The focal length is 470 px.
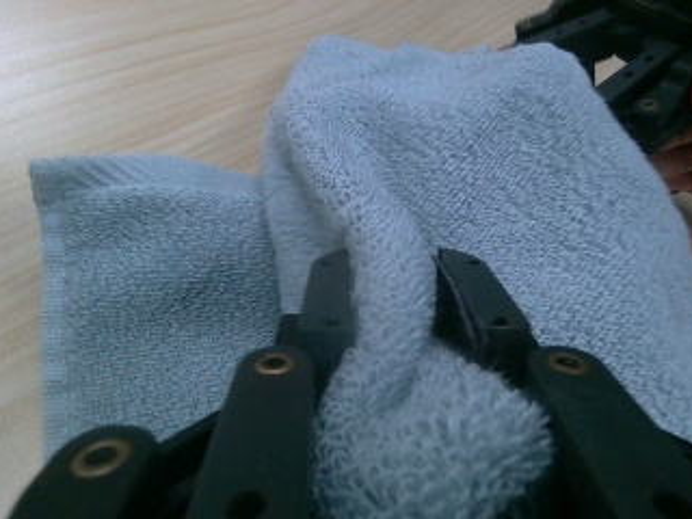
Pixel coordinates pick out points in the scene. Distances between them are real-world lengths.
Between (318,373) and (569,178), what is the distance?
97 mm

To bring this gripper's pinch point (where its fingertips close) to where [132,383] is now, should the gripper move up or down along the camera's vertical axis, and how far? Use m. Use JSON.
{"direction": "down", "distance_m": 0.023}

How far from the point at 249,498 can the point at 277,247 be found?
0.096 metres

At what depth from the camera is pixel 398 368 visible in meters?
0.081

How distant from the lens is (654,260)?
0.410 feet

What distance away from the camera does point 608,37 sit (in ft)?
0.686

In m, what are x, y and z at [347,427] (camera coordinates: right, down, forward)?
(0.000, 0.026, 0.073)

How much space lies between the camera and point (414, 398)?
7.7 cm

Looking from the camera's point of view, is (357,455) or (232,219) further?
(232,219)

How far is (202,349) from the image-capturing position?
0.420ft

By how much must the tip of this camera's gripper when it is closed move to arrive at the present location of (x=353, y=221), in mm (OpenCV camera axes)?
(-9, -16, -5)

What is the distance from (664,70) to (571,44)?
46mm

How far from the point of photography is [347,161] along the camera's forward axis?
0.410ft

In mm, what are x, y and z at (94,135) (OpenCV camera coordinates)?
(-97, -48, 181)

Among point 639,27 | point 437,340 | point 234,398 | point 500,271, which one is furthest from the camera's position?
point 639,27

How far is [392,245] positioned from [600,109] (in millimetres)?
95

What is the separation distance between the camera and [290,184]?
14.7 cm

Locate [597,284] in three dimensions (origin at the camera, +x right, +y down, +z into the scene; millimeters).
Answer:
(63, 6, 116)

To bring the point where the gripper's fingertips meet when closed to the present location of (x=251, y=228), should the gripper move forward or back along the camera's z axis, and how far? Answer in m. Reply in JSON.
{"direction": "forward", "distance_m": 0.037}

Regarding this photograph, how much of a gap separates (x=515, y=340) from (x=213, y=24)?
9.26 inches

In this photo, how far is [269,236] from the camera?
0.499ft

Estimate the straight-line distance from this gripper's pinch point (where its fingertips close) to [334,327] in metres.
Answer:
0.035

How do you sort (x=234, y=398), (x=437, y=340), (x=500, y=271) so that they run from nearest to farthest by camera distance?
(x=234, y=398) → (x=437, y=340) → (x=500, y=271)

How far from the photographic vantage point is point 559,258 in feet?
0.401

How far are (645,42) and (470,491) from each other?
212 mm

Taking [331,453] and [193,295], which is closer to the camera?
[331,453]

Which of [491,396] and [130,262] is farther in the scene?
[130,262]
